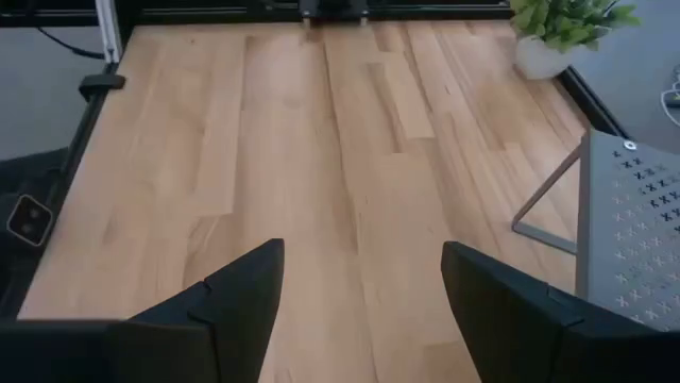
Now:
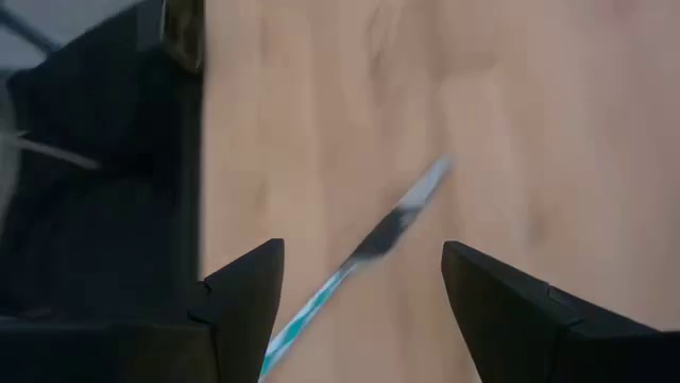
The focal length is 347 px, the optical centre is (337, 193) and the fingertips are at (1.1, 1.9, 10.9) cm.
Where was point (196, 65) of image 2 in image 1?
[39, 243]
